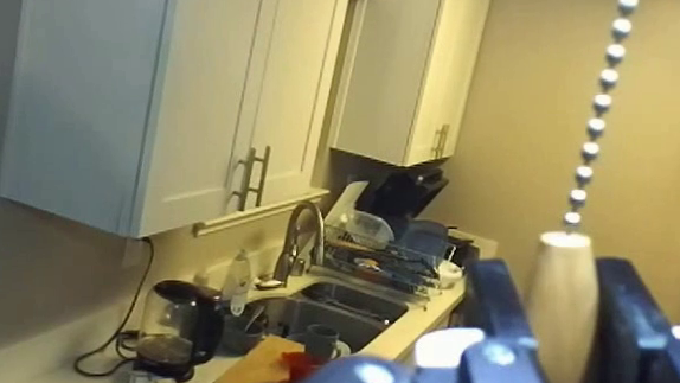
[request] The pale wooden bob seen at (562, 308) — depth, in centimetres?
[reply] 15.3 cm from the camera.
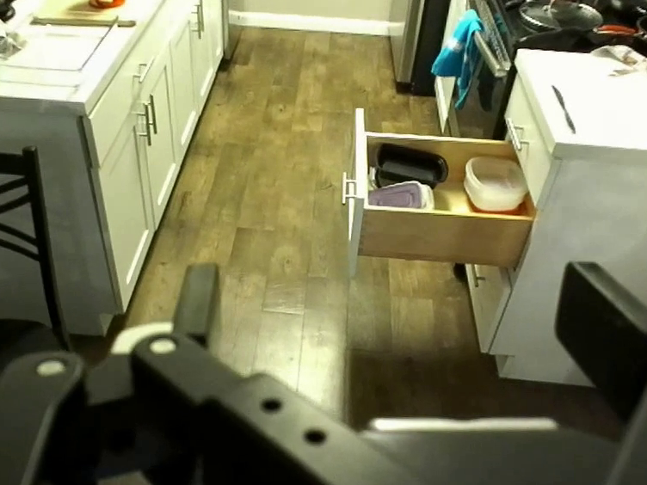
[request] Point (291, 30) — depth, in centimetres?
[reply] 432.7 cm from the camera.
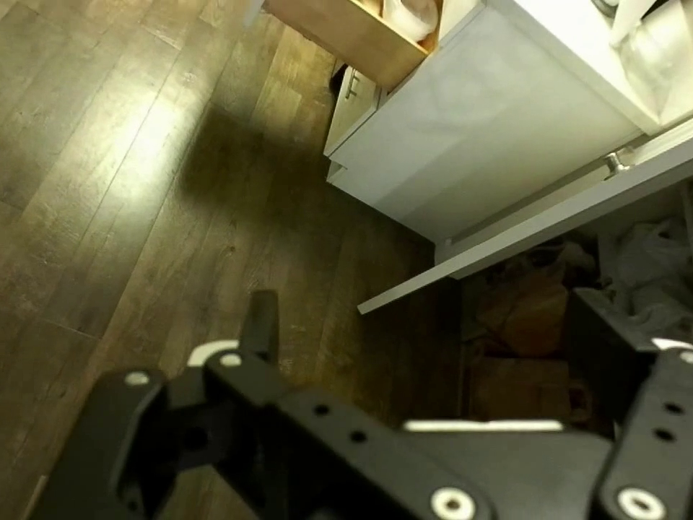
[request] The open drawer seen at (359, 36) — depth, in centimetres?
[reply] 146.2 cm from the camera.
